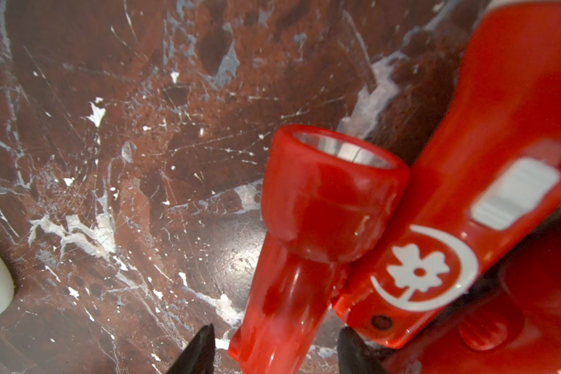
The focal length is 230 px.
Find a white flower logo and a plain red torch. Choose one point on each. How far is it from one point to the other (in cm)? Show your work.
White flower logo: pixel (414, 275), depth ≈ 7.9 cm
Plain red torch: pixel (335, 182), depth ≈ 6.3 cm
Difference across the image ≈ 4.2 cm
Depth difference = 7.9 - 6.3 = 1.6 cm
Total distance = √(difference across the image² + depth difference²) = √(4.2² + 1.6²) = 4.5 cm
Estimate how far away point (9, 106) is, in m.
0.13
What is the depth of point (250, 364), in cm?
11.4
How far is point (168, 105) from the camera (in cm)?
11.1
